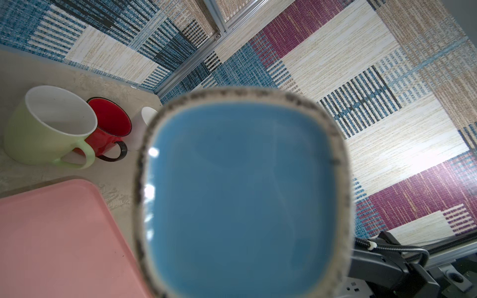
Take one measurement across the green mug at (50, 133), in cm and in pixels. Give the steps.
Actual size ≈ 11.4 cm
Edge pixels: (48, 162), (54, 86)
Size in pixels = sqrt((54 - 48)^2 + (162 - 86)^2) = 76 px
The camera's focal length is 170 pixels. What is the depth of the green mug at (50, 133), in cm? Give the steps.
Depth = focal length * actual size / size in pixels = 170 * 11.4 / 76 = 25.5 cm
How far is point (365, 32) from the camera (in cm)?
54.9
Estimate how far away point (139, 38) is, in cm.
50.6
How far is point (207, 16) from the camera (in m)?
0.58
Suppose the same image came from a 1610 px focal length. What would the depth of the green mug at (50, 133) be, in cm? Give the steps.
Depth = focal length * actual size / size in pixels = 1610 * 11.4 / 76 = 241.5 cm
